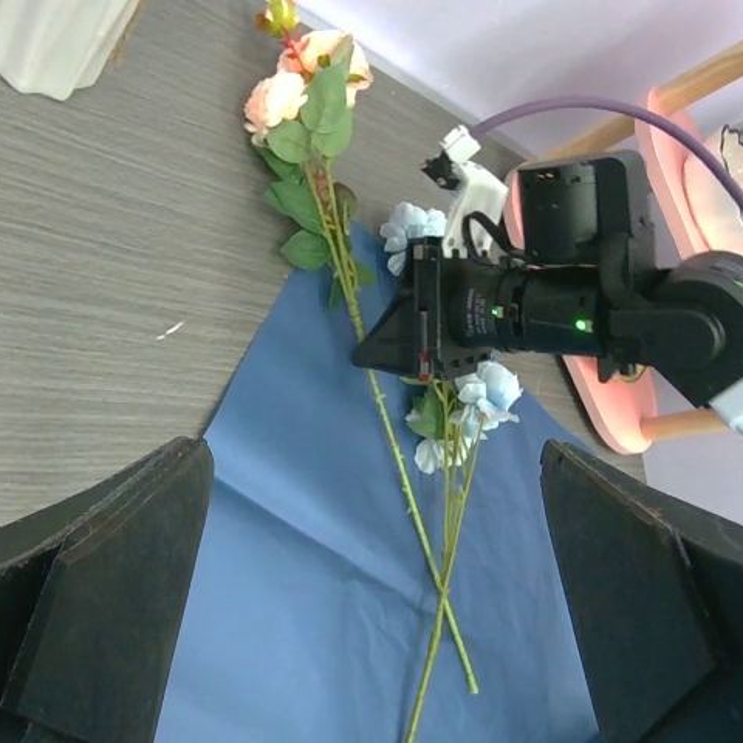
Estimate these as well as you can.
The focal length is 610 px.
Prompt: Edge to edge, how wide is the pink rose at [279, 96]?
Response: approximately 0.035m

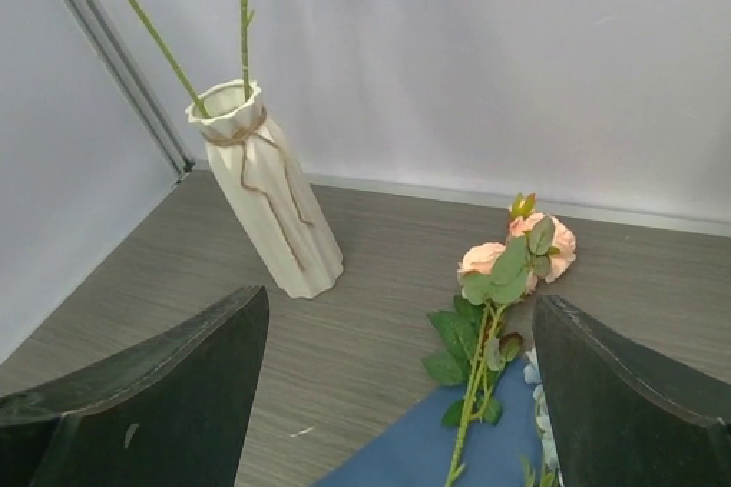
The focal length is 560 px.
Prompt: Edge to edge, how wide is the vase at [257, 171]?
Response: approximately 0.074m

